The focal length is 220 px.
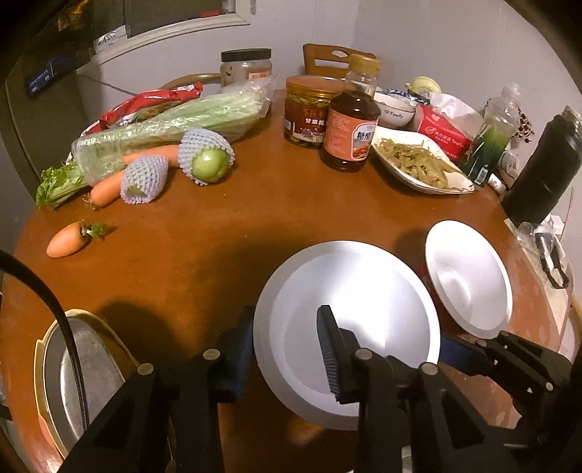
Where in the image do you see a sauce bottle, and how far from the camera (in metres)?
(350, 120), 0.208 metres

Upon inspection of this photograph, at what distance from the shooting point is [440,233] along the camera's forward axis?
0.153m

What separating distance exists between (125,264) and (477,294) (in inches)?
13.71

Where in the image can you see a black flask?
(546, 164)

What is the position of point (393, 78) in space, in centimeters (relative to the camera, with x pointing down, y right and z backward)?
(-88.0, 52.3, -75.9)

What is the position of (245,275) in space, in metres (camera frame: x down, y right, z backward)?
(0.017, -0.036, -0.182)

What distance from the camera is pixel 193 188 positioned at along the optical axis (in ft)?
0.780

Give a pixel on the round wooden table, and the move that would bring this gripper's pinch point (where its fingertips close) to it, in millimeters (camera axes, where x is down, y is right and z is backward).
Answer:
(254, 218), offset (-71, -34, -86)

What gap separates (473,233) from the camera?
15.7cm

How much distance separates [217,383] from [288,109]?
323 mm

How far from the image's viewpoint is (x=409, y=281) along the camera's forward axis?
4.97 inches

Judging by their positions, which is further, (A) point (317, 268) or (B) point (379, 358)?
(A) point (317, 268)

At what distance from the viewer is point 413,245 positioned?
212mm

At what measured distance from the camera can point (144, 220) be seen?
0.683 feet

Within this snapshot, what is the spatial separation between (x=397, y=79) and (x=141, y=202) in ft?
3.888

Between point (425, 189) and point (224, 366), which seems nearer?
point (224, 366)

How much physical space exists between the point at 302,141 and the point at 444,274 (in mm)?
252

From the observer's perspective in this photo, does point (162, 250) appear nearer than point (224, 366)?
No

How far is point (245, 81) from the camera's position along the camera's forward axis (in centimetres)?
24.6

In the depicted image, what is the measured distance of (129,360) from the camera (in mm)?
89
